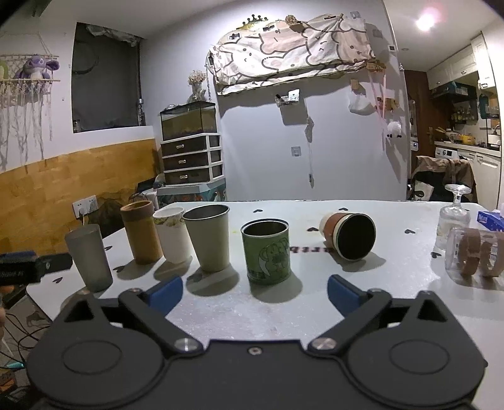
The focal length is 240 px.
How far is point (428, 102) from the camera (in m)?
2.332
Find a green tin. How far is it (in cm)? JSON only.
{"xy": [266, 252], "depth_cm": 32.9}
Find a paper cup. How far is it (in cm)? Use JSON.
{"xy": [348, 236], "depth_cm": 37.4}
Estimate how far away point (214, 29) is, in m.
1.142
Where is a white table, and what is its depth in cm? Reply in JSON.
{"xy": [314, 302], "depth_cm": 29.4}
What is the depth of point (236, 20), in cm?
108.3
